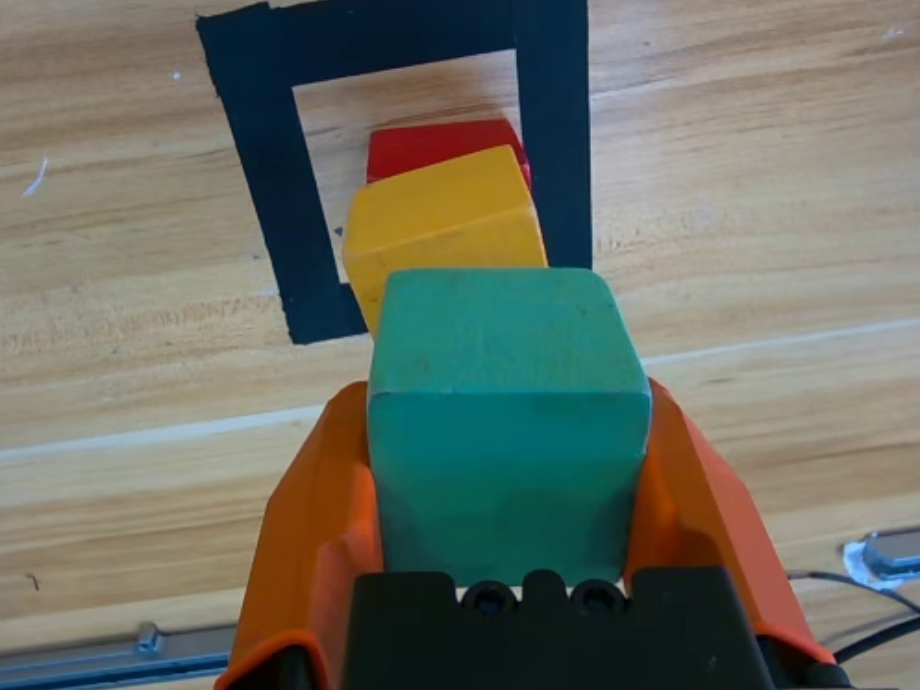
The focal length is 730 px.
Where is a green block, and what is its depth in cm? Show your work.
Pixel: (509, 394)
Edges: (369, 427), (648, 427)
Apparent size = 648 − 369 = 279 px
Real size ≈ 4.1 cm
Distance from the camera = focal length × real size / apparent size = 730 × 4.1 / 279 = 10.7 cm
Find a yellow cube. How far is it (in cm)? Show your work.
Pixel: (456, 213)
Edges: (347, 269), (531, 196)
Apparent size = √((531 − 347)² + (269 − 196)²) = 198 px
Real size ≈ 3.9 cm
Distance from the camera = focal length × real size / apparent size = 730 × 3.9 / 198 = 14.4 cm
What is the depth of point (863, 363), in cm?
26.6
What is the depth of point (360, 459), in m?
0.115
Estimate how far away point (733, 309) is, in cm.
24.9
